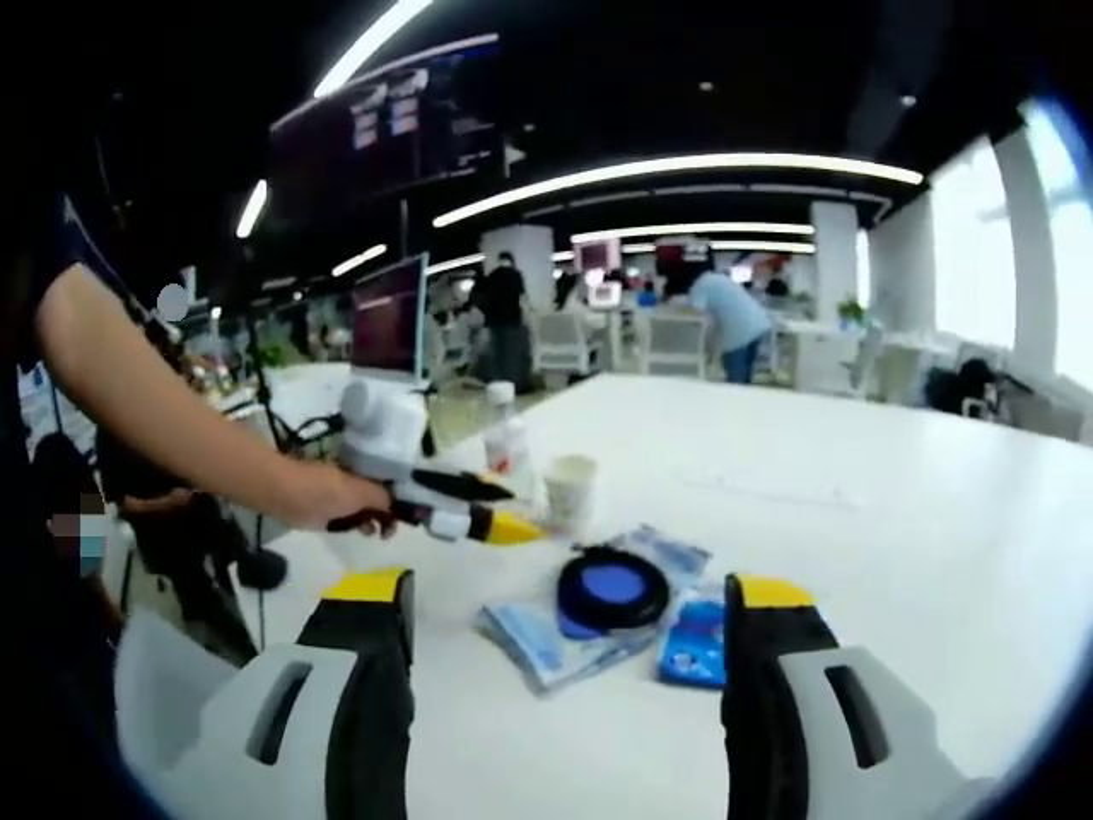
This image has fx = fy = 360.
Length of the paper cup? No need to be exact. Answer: 10cm
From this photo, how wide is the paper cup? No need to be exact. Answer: 5cm
